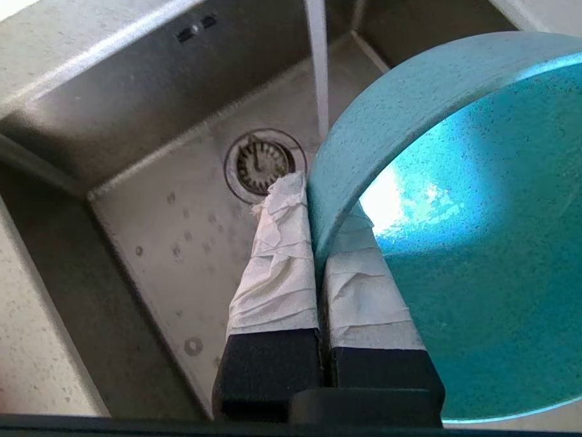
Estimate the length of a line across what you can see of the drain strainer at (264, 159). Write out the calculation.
True size ≈ 11.2 cm
Opposite edges: (227, 183), (295, 140)
Apparent size = √((295 − 227)² + (183 − 140)²) = 80 px
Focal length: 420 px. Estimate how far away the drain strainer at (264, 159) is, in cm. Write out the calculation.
Depth = focal length × true size / apparent size = 420 × 11.2 / 80 = 58.8 cm
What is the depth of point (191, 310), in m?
0.533
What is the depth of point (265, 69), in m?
0.580
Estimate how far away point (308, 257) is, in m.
0.091
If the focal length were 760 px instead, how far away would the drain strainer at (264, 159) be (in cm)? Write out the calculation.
Depth = focal length × true size / apparent size = 760 × 11.2 / 80 = 106.4 cm
